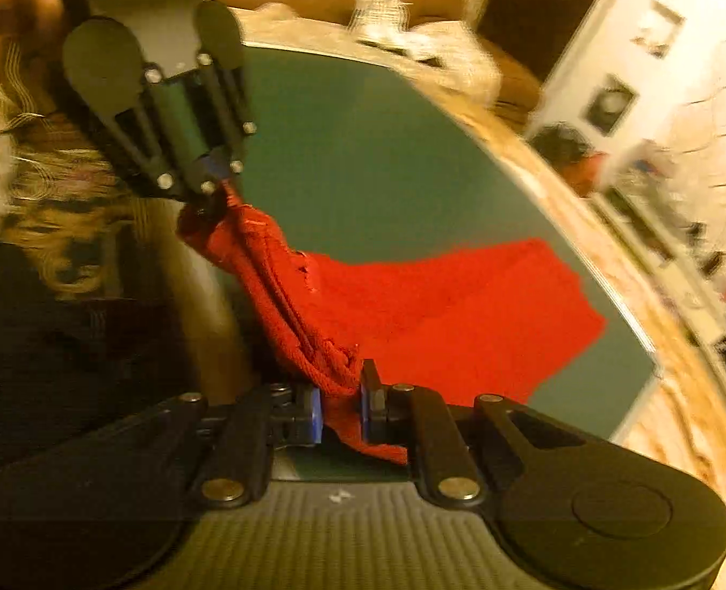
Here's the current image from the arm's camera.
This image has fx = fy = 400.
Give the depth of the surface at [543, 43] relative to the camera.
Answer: 204.0cm.
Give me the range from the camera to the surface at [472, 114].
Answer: 83.9cm.
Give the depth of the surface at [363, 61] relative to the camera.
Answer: 75.4cm.
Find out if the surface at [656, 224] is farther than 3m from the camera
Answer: No.
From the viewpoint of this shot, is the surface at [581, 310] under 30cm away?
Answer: No.
